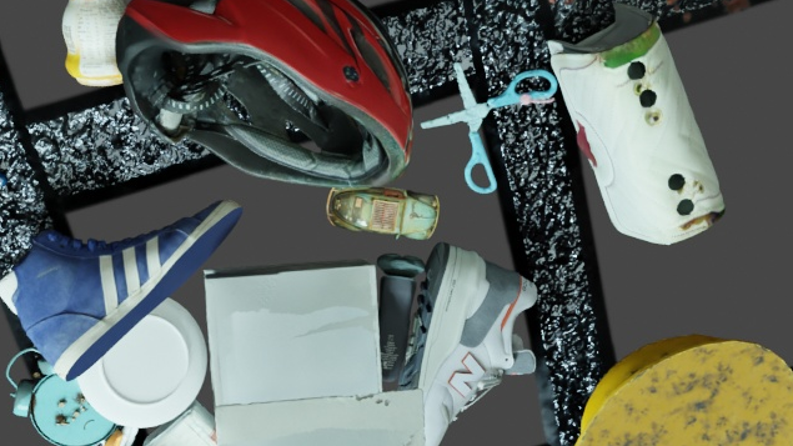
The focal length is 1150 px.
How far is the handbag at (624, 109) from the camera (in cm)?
105.7
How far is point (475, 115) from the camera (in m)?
1.101
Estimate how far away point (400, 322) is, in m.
1.133
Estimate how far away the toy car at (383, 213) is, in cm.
111.0
